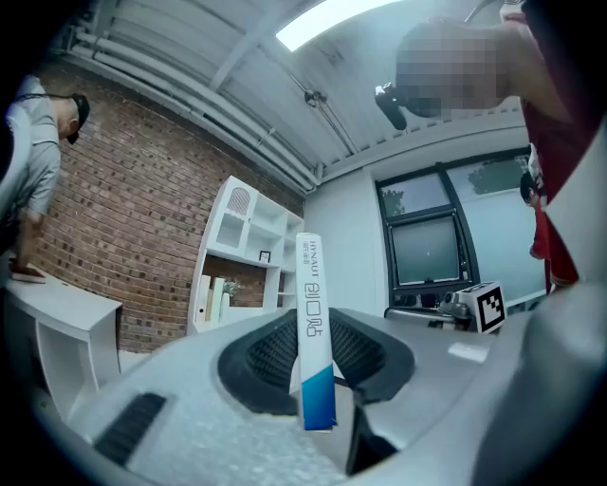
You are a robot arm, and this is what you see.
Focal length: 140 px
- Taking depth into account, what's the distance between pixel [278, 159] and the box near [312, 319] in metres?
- About 1.87 meters, straight-line.
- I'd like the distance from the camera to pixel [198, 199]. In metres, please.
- Somewhere near 1.11 meters.
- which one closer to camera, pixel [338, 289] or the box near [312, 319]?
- It looks like the box near [312, 319] is nearer.
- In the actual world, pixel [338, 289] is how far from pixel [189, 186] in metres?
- About 1.83 meters, straight-line.
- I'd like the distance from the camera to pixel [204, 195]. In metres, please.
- Somewhere near 1.15 meters.
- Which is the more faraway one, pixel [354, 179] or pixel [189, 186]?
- That would be pixel [354, 179].
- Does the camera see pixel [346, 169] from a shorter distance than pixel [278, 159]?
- No
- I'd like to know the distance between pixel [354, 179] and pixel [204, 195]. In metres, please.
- Around 1.83 meters, point to point.
